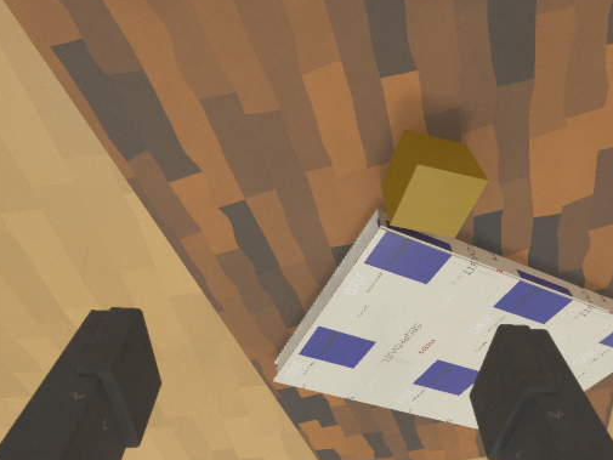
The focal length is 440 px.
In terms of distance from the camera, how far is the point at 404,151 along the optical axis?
0.17m

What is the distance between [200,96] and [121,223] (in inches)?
3.04

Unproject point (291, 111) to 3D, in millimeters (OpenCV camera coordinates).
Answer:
(-6, -47, 175)

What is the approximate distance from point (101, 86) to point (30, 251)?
10.1cm

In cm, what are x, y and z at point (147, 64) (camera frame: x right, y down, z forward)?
(-5.8, -6.0, 16.4)

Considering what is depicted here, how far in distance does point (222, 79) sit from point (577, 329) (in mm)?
225

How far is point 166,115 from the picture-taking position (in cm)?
17.7

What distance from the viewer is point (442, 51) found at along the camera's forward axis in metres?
0.16

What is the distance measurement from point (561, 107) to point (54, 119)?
0.20 metres

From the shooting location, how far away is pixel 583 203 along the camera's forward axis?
0.20 m

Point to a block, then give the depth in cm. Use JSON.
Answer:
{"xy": [431, 185], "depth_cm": 16.3}

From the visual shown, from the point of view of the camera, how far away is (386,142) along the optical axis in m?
0.18

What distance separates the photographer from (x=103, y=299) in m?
0.24

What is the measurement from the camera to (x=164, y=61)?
16.4cm

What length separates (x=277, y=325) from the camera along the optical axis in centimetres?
25.6

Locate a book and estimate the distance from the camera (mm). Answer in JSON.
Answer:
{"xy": [442, 323], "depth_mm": 235}
